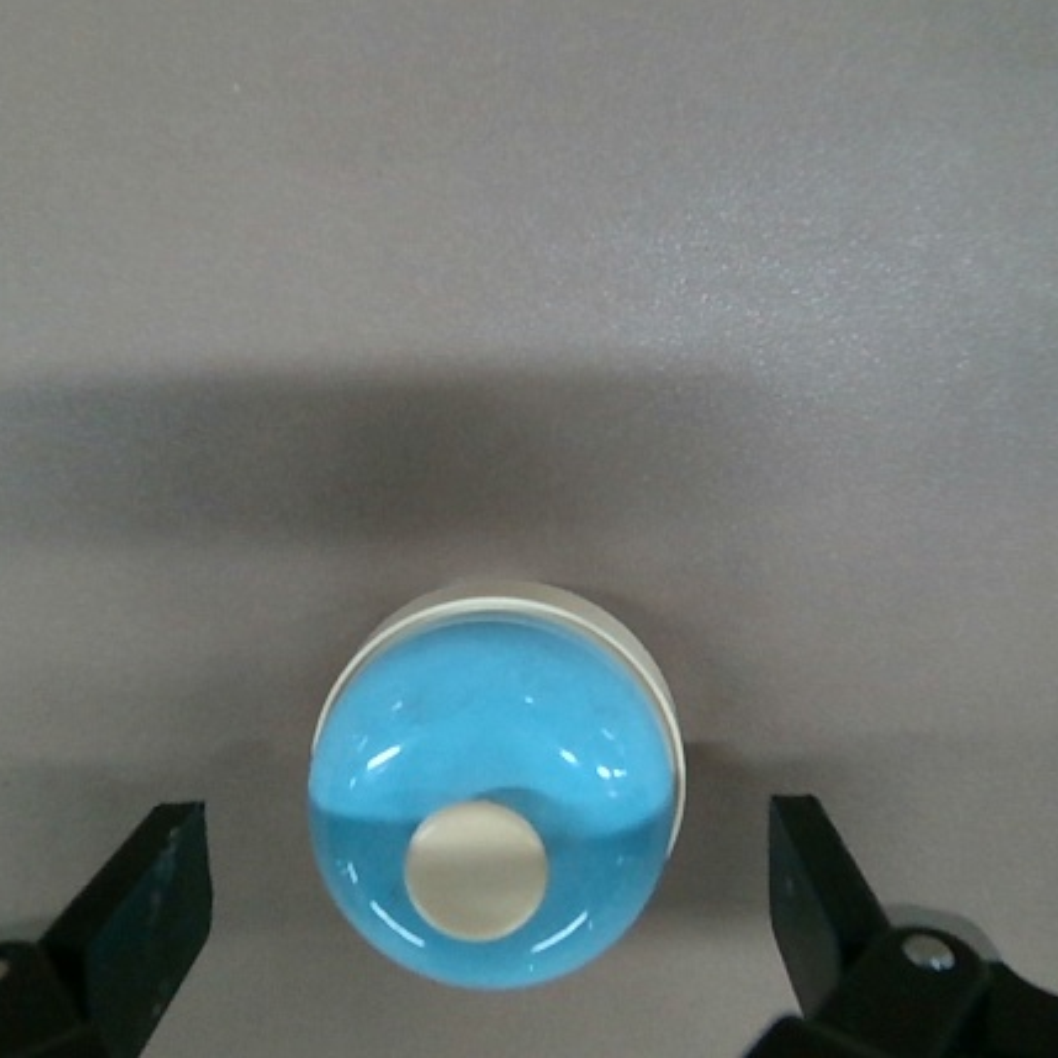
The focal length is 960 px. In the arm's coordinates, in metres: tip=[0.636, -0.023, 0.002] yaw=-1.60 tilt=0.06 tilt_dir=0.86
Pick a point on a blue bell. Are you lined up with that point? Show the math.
Blue bell: at (494, 792)
Going straight down, the gripper lands at: (487, 817)
Offset right in the picture ≈ 0.005 m
Offset up in the picture ≈ 0.016 m
Picture right, in the arm's axes = (cos(yaw), sin(yaw)) = (cos(-1.60), sin(-1.60)) = (-0.029, -1.000)
Picture up, in the arm's axes = (-sin(yaw), cos(yaw)) = (1.000, -0.029)
Move = offset right * picture right + offset up * picture up = 0.005 * (-0.029, -1.000) + 0.016 * (1.000, -0.029) = (0.016, -0.005) m
Target = tip + move = (0.636, -0.023) + (0.016, -0.005) = (0.652, -0.028) m
Length of the move = sqrt(0.016^2 + (-0.005)^2) = 0.017 m
Lined up (within 0.02 m)? 0.017 < 0.02, so yes
